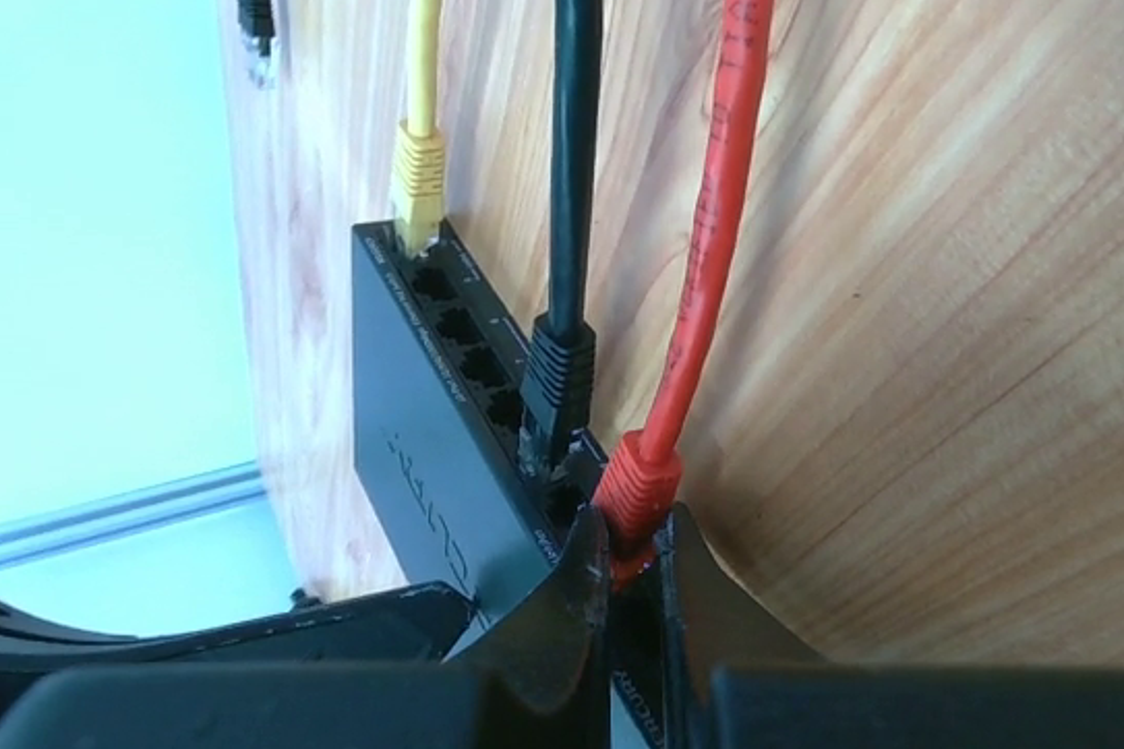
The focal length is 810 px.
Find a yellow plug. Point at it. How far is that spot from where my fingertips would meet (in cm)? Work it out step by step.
Where the fingertips would meet: at (645, 536), depth ≈ 14.9 cm
Yellow plug: at (419, 156), depth ≈ 18.8 cm
Ahead = object depth − fingertip depth = 18.8 − 14.9 = 3.9 cm
Right of the fingertips ≈ -5.3 cm
Down from the fingertips ≈ -8.4 cm
Straight-line distance = √(ahead² + right² + down²) = √(3.9² + (-5.3)² + (-8.4)²) = 10.7 cm
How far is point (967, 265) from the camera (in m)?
0.092
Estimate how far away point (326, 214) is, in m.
0.323
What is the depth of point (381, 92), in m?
0.236
